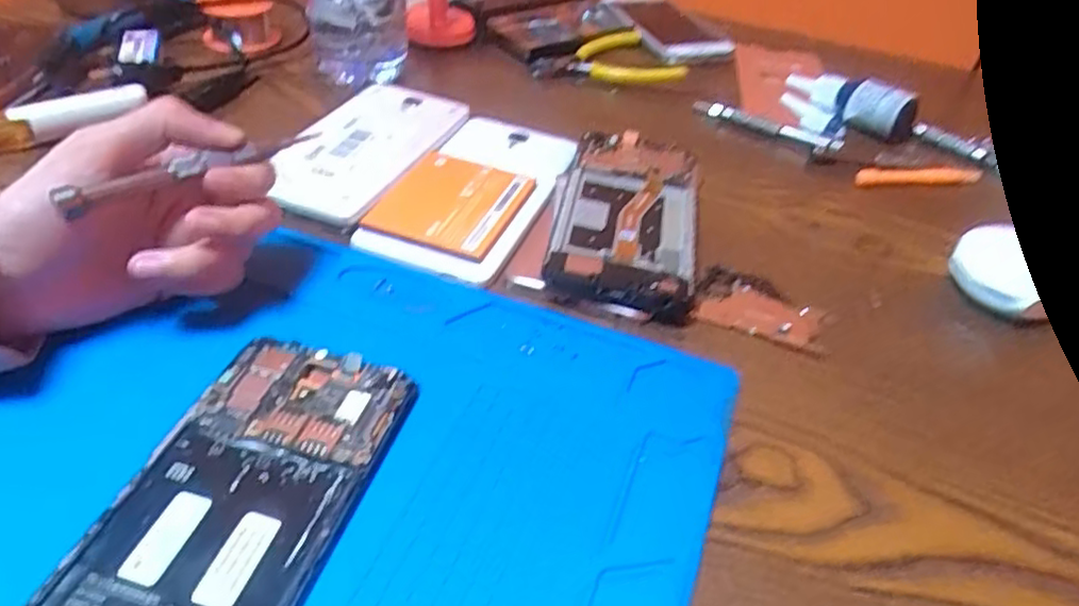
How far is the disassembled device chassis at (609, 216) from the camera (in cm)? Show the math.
Edges: (629, 130), (629, 316)
Physical span ≈ 9.9 cm
Span in pixels = 316 - 130 = 186 px
Focal length ≈ 720 px
Distance from the camera = focal length * physical span / span in pixels = 720 * 9.9 / 186 = 38.3 cm
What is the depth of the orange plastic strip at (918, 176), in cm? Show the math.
Edges: (854, 177), (982, 174)
Physical span ≈ 8.1 cm
Span in pixels = sqrt((982 - 854)^2 + (177 - 174)^2) = 128 px
Distance from the camera = focal length * physical span / span in pixels = 720 * 8.1 / 128 = 45.6 cm
